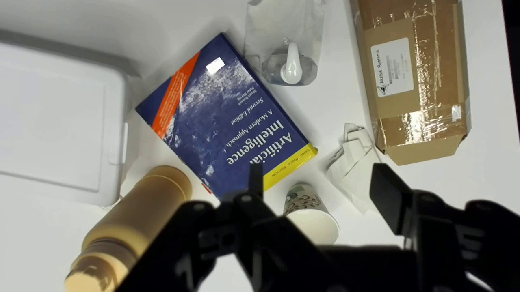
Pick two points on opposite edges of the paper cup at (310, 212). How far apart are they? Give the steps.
Physical size: about 11.2 cm
Edge pixels: (288, 192), (338, 237)
Size in the image = sqrt((338 - 288)^2 + (237 - 192)^2) = 67 px
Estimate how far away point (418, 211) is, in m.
0.114
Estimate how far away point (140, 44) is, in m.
0.472
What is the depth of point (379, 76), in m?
0.442
